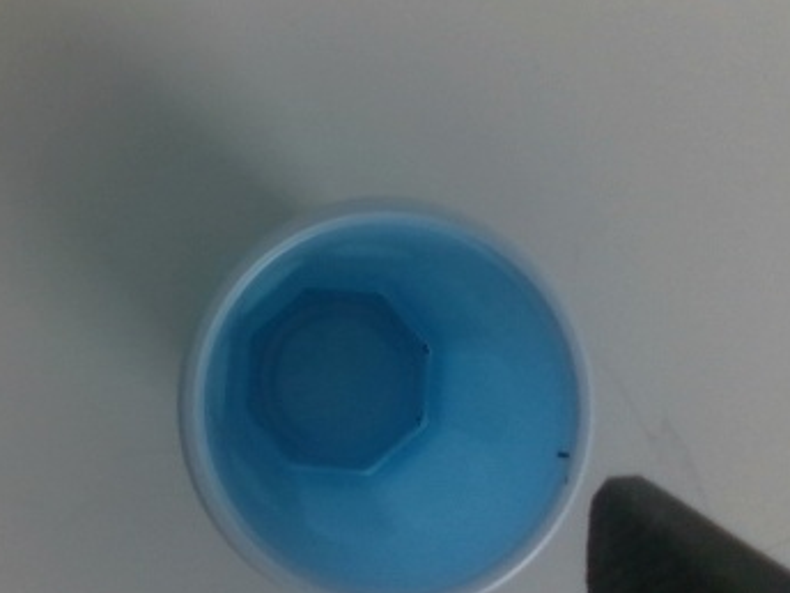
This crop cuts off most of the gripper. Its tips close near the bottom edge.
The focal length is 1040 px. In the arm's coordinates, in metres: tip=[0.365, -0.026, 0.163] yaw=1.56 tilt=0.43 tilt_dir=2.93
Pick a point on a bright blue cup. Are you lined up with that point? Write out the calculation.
Bright blue cup: at (389, 410)
Spot straight below the gripper: (217, 463)
Error right in the image ≈ 0.043 m
Error up in the image ≈ 0.011 m
Image right, in the arm's axes = (cos(yaw), sin(yaw)) = (cos(1.56), sin(1.56)) = (0.011, 1.000)
Image up, in the arm's axes = (-sin(yaw), cos(yaw)) = (-1.000, 0.011)
Move = error right × image right + error up × image up = 0.043 × (0.011, 1.000) + 0.011 × (-1.000, 0.011) = (-0.011, 0.043) m
Goal = tip + move = (0.365, -0.026) + (-0.011, 0.043) = (0.354, 0.017) m
Distance to move = √((-0.011)² + 0.043²) = 0.044 m
Lined up (within 0.02 m)? 0.044 ≥ 0.02, so no
